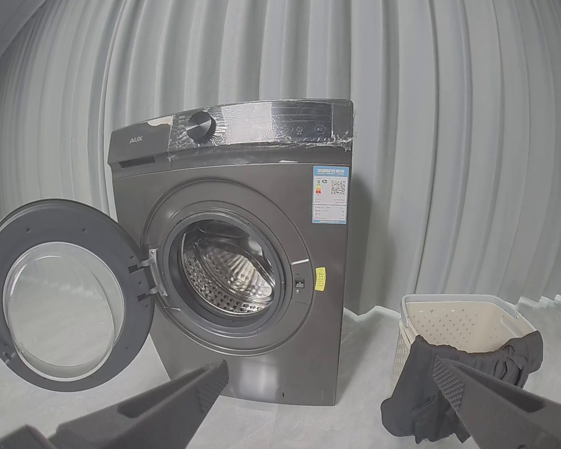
Please tell me the depth of the basket seen at [463, 321] as seen from the camera.
A. 93.7 centimeters
B. 31.0 centimeters
C. 53.9 centimeters
D. 162.7 centimeters
C. 53.9 centimeters

Based on this photo, what's the distance between pixel [320, 366] and the basket seen at [463, 321]?
A. 52.2 centimeters
B. 19.1 centimeters
C. 31.6 centimeters
A. 52.2 centimeters

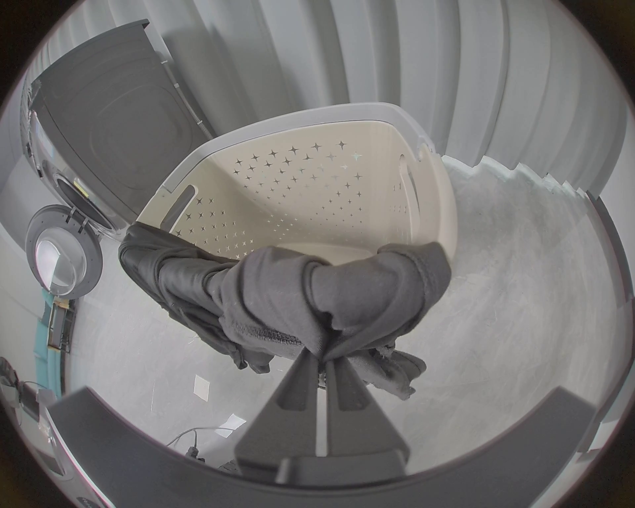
Please tell me the depth of pixel [444, 327] as seen from the camera.
A. 23.0 centimeters
B. 32.3 centimeters
C. 16.4 centimeters
B. 32.3 centimeters

Based on this photo, what's the distance between pixel [330, 183] and pixel [248, 244]?
A. 48.0 centimeters
B. 27.5 centimeters
C. 15.8 centimeters
B. 27.5 centimeters

